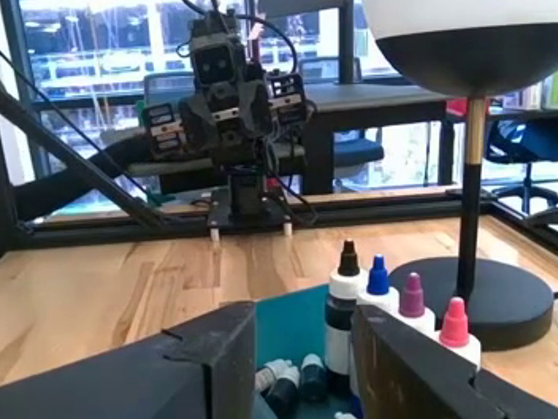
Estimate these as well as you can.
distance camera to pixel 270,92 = 59.7cm.
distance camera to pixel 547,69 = 38.5cm.
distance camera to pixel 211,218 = 75.8cm.
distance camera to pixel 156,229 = 74.3cm.
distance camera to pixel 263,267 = 62.5cm.
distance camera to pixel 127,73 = 335.8cm.
